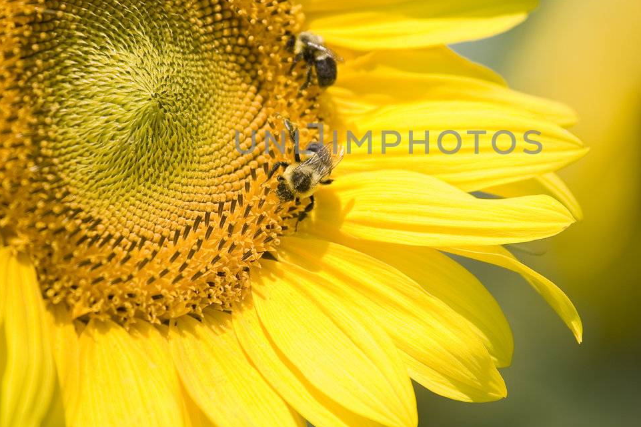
Q: Give the true size of the yellow petal at (431, 212) along its longest axis. I need it in cm. Roughly is fine. Answer in JSON.
A: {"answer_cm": 6}
